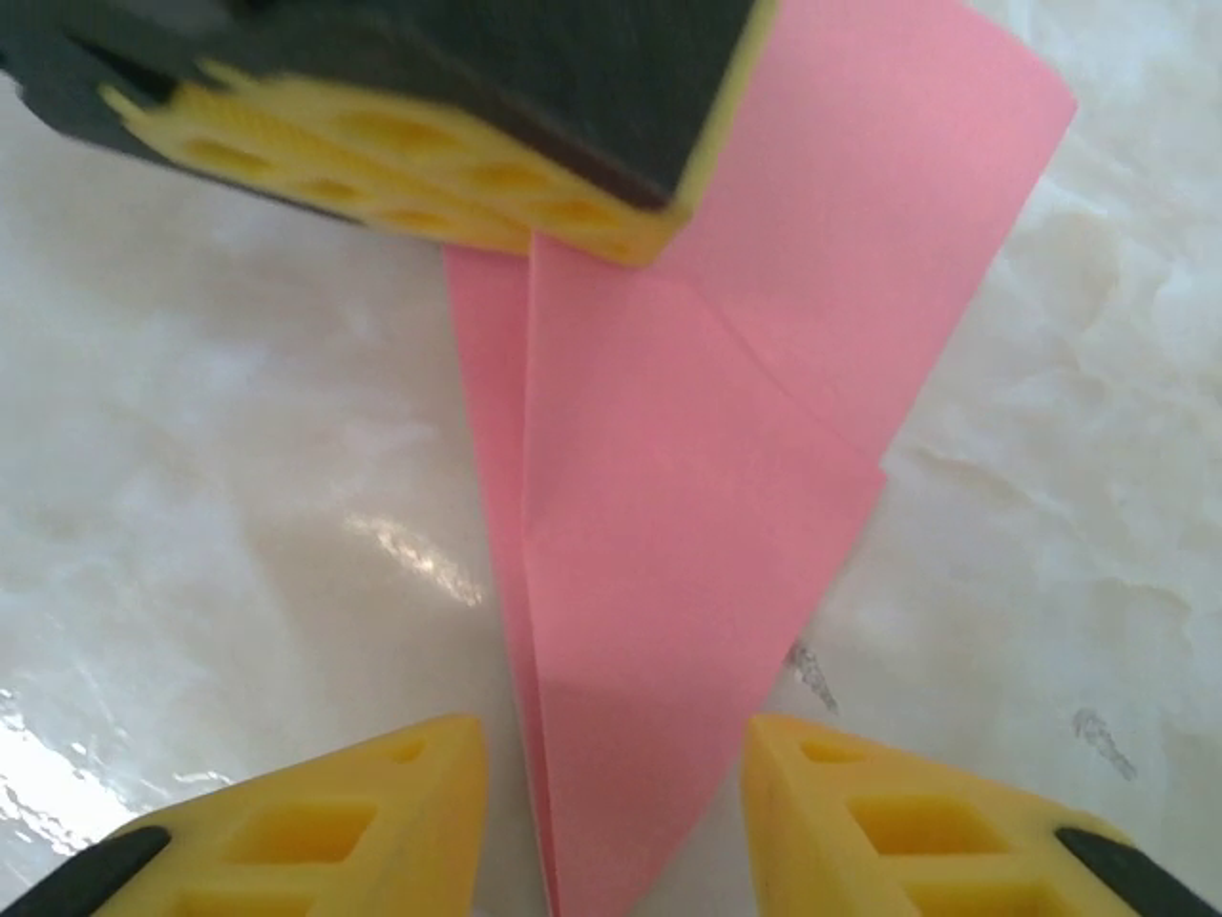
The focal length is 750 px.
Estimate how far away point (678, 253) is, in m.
0.133
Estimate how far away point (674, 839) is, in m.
0.115
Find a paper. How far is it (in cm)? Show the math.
Position in the image: (718, 392)
Opposite edges: (455, 303), (865, 513)
Size in the image = sqrt((865 - 455)^2 + (513 - 303)^2) = 461 px
True size: about 7.9 cm
Depth = focal length * true size / size in the image = 750 * 7.9 / 461 = 12.9 cm
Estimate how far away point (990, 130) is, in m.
0.150
